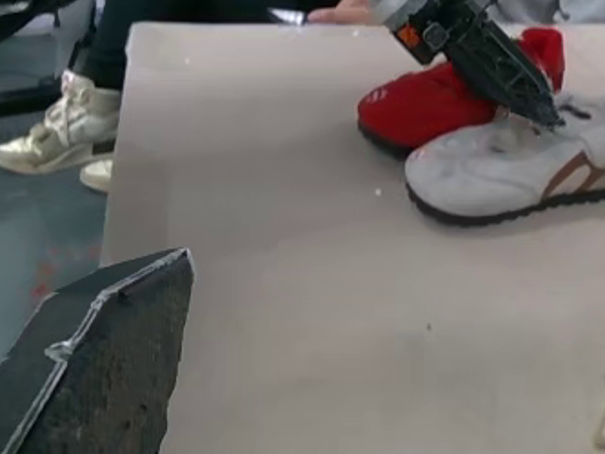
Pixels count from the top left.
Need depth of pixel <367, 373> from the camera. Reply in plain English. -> The distance between the camera and pixel <367, 373> comes out to 0.313 m.
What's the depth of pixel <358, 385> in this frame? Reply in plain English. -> The image puts pixel <358, 385> at a depth of 0.308 m.
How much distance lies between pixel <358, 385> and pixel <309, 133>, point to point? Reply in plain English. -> The estimated distance from pixel <309, 133> to pixel <358, 385> is 0.213 m.
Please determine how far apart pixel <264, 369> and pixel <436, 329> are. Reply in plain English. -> Measured point to point, pixel <264, 369> and pixel <436, 329> are 0.082 m apart.
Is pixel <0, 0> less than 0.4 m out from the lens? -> Yes.
